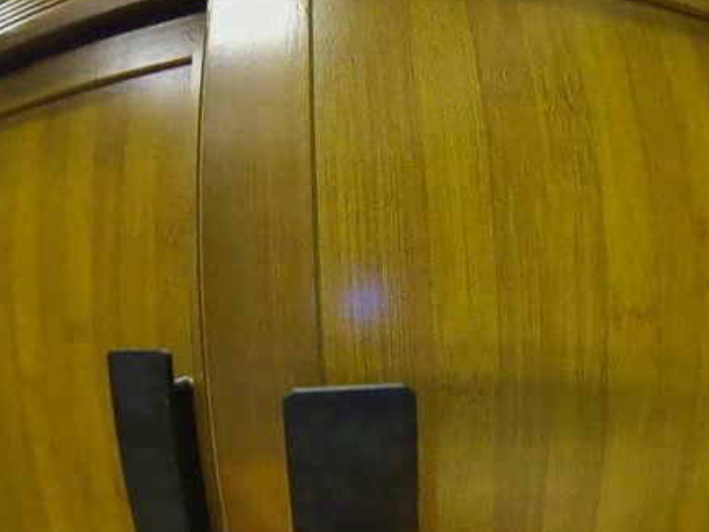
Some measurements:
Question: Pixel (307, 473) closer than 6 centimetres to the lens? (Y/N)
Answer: N.

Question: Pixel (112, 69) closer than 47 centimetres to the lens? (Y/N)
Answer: Y.

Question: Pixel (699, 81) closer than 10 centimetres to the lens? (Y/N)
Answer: N.

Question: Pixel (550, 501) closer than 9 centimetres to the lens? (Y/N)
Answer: N.

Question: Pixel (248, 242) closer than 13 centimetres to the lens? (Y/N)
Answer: N.

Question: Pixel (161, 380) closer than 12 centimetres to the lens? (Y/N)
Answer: N.

